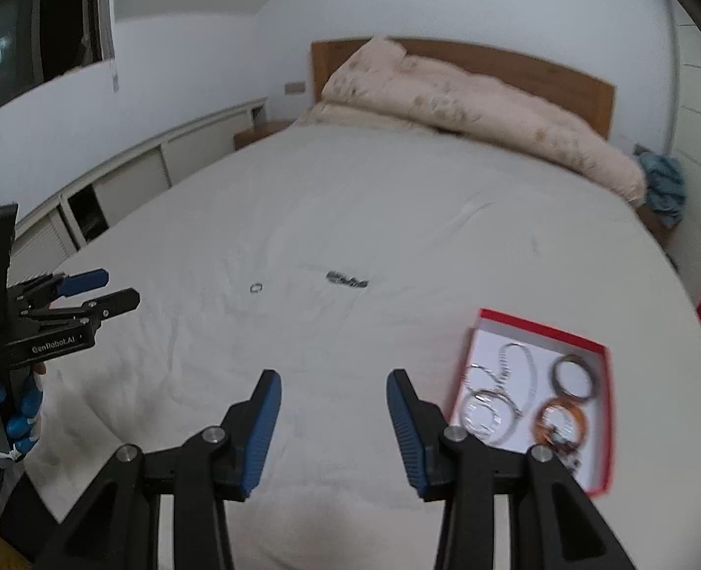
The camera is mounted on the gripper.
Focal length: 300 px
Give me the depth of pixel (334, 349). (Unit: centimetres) I'd estimate 36.8 centimetres.
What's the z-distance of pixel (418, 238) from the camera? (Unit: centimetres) That's 55.6 centimetres.
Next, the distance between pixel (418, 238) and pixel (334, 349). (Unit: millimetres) About 292 millimetres.
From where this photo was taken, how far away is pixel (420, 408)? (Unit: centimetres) About 9.1 centimetres.
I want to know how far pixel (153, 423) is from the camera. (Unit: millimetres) It's 277 millimetres away.
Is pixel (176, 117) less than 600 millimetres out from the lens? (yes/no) No.
